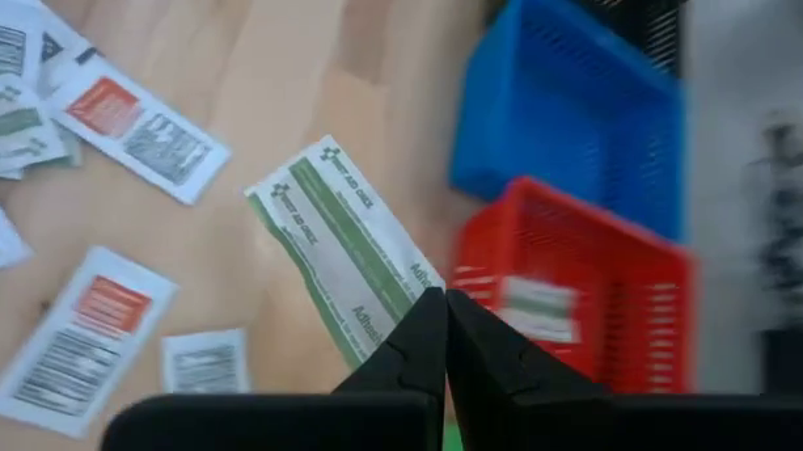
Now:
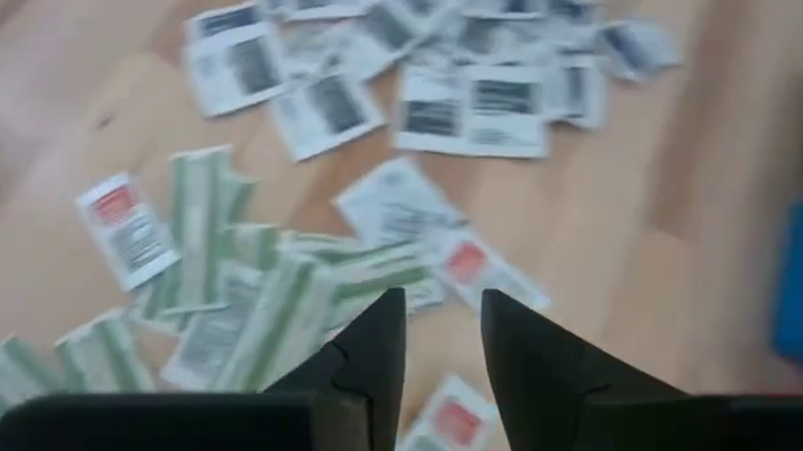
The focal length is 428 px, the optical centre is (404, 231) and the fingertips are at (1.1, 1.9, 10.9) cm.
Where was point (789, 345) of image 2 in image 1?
[462, 176]
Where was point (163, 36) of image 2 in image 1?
out of view
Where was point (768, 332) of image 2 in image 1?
[448, 168]
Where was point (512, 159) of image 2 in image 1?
out of view
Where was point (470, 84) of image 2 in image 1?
out of view
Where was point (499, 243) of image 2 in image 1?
[155, 84]
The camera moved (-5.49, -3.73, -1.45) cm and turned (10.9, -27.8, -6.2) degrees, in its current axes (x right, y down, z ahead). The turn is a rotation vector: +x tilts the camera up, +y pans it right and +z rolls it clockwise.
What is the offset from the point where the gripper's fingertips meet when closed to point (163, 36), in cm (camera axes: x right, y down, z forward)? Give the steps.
Same point in image 1: out of view, so can't triangulate
Depth ≈ 25.9 cm
Right of the camera ≈ -14.8 cm
Down from the camera ≈ -12.0 cm
From the fingertips = (right, down, depth) - fingertips = (-14.8, -12.0, 25.9) - (1.1, 1.9, 10.9) = (-15.9, -13.9, 15.0) cm
Would closing now pinch that exact spot? no
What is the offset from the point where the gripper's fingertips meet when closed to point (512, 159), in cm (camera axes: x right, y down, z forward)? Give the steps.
Same point in image 1: out of view, so can't triangulate
Depth ≈ 25.1 cm
Right of the camera = (x - centre x) * depth / focal length = (512 - 404) * 25.1 / 428 = 6.3 cm
Down from the camera = (y - centre y) * depth / focal length = (159 - 231) * 25.1 / 428 = -4.2 cm
From the fingertips = (right, down, depth) - fingertips = (6.3, -4.2, 25.1) - (1.1, 1.9, 10.9) = (5.2, -6.1, 14.2) cm
Would closing now pinch that exact spot? no
